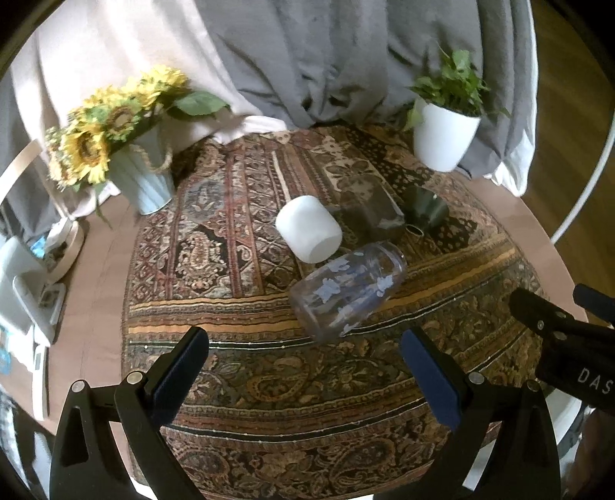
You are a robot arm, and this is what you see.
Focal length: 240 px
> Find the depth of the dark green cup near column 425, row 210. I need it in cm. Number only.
29.3
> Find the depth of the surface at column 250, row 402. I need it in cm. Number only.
20.9
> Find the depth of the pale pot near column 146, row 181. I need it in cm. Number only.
33.6
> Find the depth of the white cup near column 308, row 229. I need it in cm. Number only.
26.8
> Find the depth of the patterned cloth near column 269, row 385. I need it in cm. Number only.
22.1
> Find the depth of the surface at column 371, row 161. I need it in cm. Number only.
44.6
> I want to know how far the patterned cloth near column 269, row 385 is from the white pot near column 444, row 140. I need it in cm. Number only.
49.8
